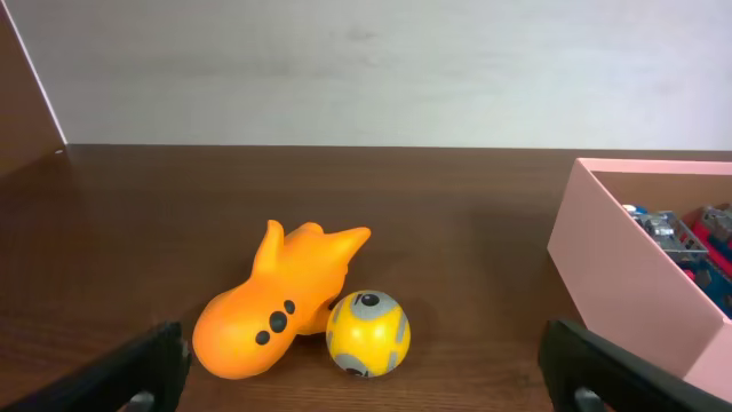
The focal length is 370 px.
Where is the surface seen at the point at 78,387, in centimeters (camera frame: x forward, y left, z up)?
(6.2, 4.9, -3.1)

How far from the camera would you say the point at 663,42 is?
0.520 m

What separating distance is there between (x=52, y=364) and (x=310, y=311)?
196mm

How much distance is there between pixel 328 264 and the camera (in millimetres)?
297

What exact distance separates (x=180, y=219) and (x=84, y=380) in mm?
412

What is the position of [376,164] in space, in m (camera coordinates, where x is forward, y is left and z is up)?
(0.562, -0.015, 0.064)

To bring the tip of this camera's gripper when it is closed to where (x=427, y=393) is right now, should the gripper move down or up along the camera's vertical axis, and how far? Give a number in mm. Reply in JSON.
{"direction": "down", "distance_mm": 94}

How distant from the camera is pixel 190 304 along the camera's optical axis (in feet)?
1.060

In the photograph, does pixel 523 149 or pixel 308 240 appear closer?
pixel 308 240

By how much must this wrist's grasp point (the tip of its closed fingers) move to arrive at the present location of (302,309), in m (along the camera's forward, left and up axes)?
(0.171, 0.045, -0.040)

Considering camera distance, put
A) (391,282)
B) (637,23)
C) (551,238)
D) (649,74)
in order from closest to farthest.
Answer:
1. (391,282)
2. (551,238)
3. (637,23)
4. (649,74)

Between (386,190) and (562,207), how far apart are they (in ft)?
0.703

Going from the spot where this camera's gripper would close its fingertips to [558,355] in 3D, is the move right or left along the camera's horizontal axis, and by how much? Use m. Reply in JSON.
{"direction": "right", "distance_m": 0.046}

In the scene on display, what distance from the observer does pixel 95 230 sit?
0.419m

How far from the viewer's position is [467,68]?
548 millimetres

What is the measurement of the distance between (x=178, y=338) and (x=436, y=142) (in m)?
0.561

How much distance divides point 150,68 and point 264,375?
51.8 cm

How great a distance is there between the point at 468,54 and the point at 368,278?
0.374 metres

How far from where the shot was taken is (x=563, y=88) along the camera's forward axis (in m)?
0.558

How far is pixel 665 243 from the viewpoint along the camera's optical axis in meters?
0.268

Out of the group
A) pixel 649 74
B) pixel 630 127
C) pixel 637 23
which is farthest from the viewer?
pixel 630 127

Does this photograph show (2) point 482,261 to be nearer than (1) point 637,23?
Yes

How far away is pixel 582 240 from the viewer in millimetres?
312

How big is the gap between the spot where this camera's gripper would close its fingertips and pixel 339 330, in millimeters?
159

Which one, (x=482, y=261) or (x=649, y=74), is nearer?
(x=482, y=261)

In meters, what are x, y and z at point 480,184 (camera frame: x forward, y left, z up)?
(0.503, -0.154, 0.030)

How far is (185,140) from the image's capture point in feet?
2.059
